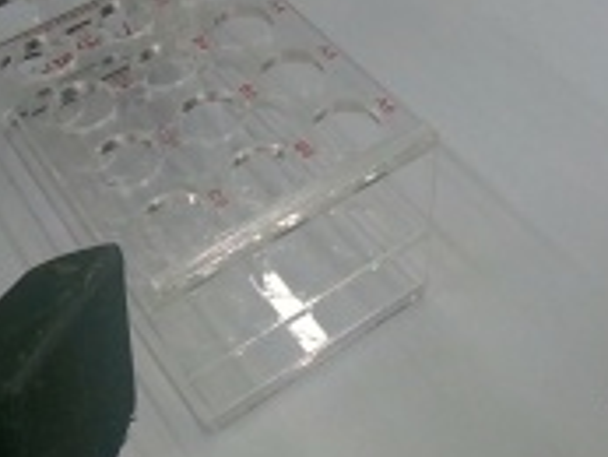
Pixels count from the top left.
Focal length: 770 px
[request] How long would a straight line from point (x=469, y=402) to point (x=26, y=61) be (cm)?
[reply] 15.6 cm
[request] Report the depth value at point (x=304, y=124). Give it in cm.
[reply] 18.9 cm
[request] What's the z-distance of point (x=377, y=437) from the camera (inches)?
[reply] 8.3 in
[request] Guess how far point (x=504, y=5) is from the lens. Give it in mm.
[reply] 319 mm
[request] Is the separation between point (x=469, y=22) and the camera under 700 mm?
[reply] Yes
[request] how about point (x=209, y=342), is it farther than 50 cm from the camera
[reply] No
